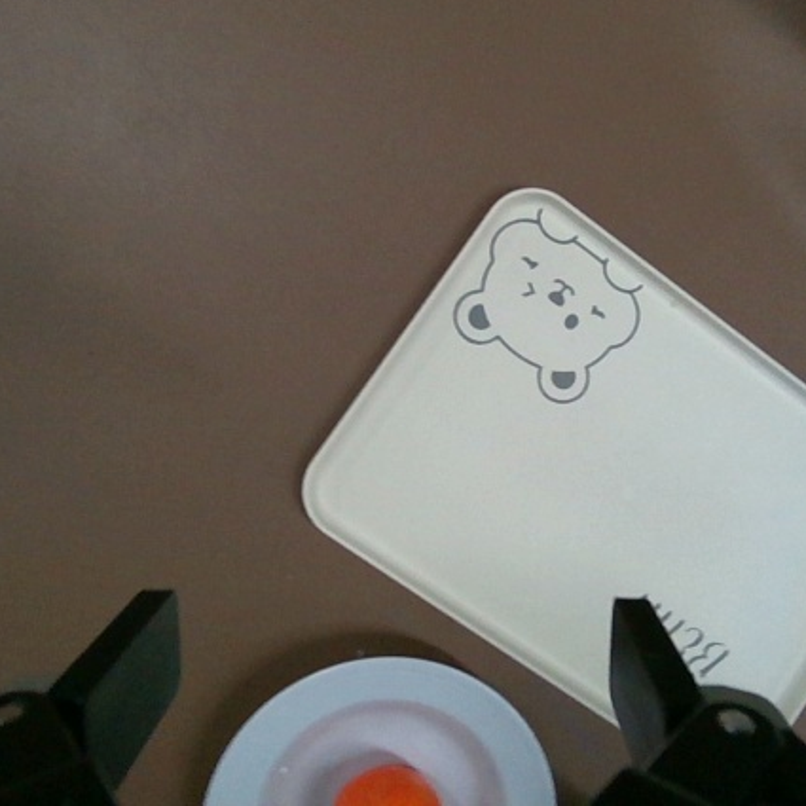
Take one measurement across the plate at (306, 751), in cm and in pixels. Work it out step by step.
True size ≈ 18.3 cm
Edge pixels: (239, 731), (531, 731)
Size in pixels = 531 − 239 = 292 px
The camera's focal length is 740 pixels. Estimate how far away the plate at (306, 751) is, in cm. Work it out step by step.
Distance from the camera = focal length × true size ÷ size in pixels = 740 × 18.3 ÷ 292 = 46.4 cm
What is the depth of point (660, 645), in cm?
12.9
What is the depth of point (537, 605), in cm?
49.2
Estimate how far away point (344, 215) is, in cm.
47.9
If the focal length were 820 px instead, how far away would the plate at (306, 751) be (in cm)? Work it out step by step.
Distance from the camera = focal length × true size ÷ size in pixels = 820 × 18.3 ÷ 292 = 51.4 cm
